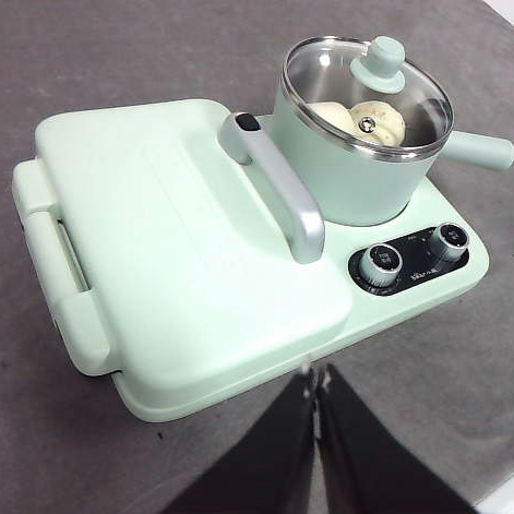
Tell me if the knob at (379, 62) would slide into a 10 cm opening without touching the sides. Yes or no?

yes

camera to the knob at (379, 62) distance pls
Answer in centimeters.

40.0

